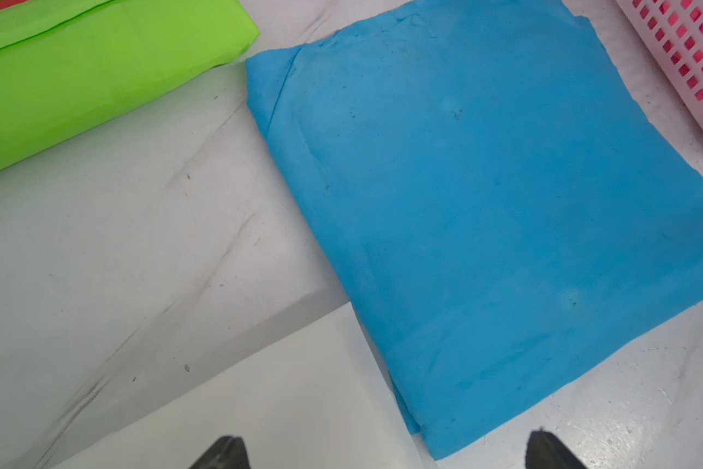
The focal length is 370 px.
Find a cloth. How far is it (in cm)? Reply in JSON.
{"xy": [519, 230], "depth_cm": 20.4}
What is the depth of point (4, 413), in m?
0.165
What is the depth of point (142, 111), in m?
0.216
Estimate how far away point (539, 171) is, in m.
0.217
